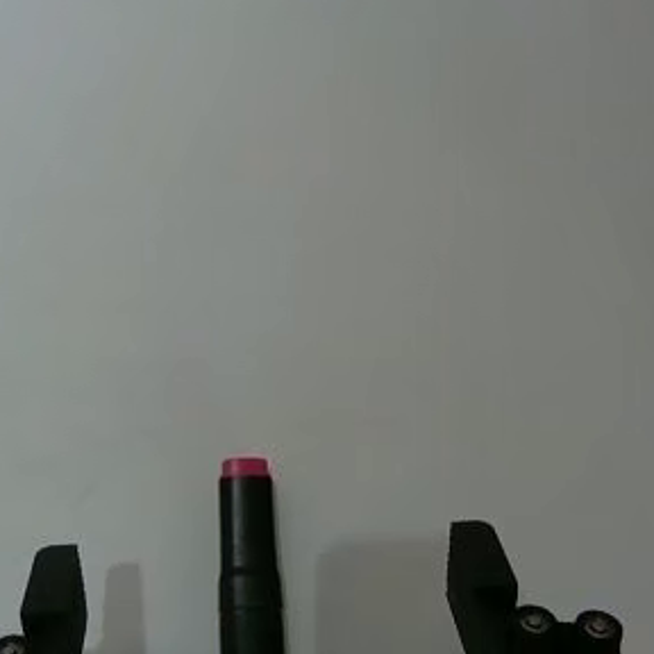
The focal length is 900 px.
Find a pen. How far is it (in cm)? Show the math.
Pixel: (246, 605)
Edge pixels: (218, 604), (282, 603)
Size in the image = √((282 - 218)² + (604 - 603)²) = 64 px
Actual size ≈ 1.6 cm
Distance from the camera = focal length · actual size / size in the image = 900 · 1.6 / 64 = 22.5 cm
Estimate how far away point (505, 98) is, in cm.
30.7
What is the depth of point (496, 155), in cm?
29.8
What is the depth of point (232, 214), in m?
0.281
